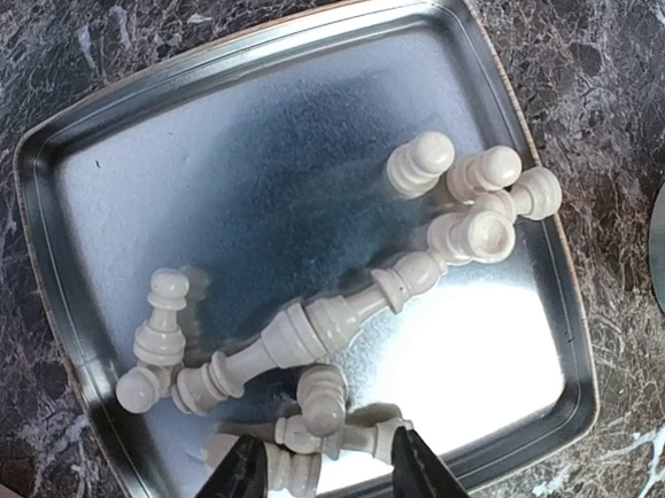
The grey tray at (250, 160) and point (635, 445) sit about 8.0 inches from each other.
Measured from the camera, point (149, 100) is 4.6 inches away.
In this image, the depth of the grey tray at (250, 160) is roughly 4.8 inches.
